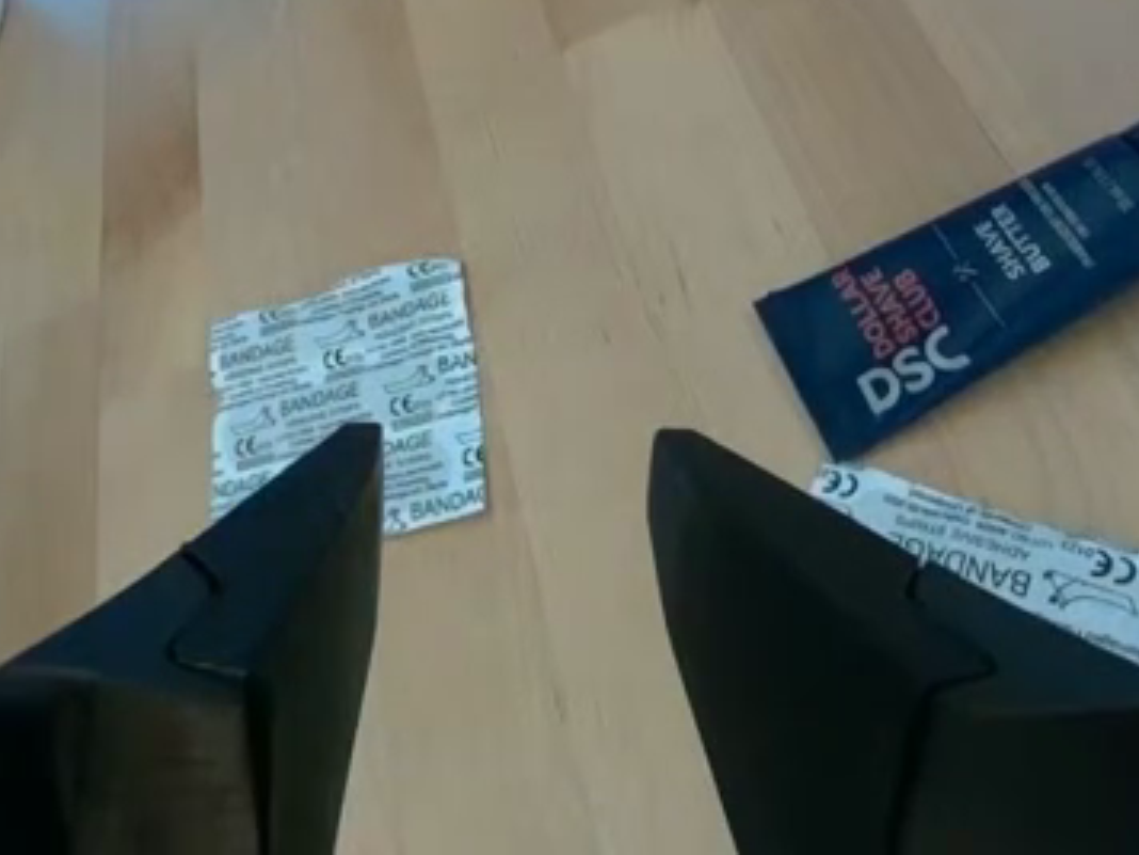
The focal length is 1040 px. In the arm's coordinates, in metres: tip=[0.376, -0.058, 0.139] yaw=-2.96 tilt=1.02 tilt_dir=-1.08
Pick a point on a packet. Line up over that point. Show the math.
Packet: pixel (343, 395)
Where the gripper would land: (772, 727)
Error right in the image ≈ -0.105 m
Error up in the image ≈ 0.103 m
Image right, in the arm's axes = (cos(yaw), sin(yaw)) = (cos(-2.96), sin(-2.96)) = (-0.984, -0.181)
Image up, in the arm's axes = (-sin(yaw), cos(yaw)) = (0.181, -0.984)
Move = error right × image right + error up × image up = -0.105 × (-0.984, -0.181) + 0.103 × (0.181, -0.984) = (0.122, -0.082) m
Goal = tip + move = (0.376, -0.058) + (0.122, -0.082) = (0.498, -0.140) m
Distance to move = √(0.122² + (-0.082)²) = 0.147 m
Lined up before the move (within 0.02 m)? 0.147 ≥ 0.02, so no
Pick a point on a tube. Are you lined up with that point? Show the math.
Tube: pixel (1019, 302)
Where the gripper would land: (772, 727)
Error right in the image ≈ 0.070 m
Error up in the image ≈ 0.075 m
Image right, in the arm's axes = (cos(yaw), sin(yaw)) = (cos(-2.96), sin(-2.96)) = (-0.984, -0.181)
Image up, in the arm's axes = (-sin(yaw), cos(yaw)) = (0.181, -0.984)
Move = error right × image right + error up × image up = 0.070 × (-0.984, -0.181) + 0.075 × (0.181, -0.984) = (-0.055, -0.086) m
Goal = tip + move = (0.376, -0.058) + (-0.055, -0.086) = (0.321, -0.144) m
Distance to move = √((-0.055)² + (-0.086)²) = 0.102 m
Lined up (within 0.02 m)? 0.102 ≥ 0.02, so no
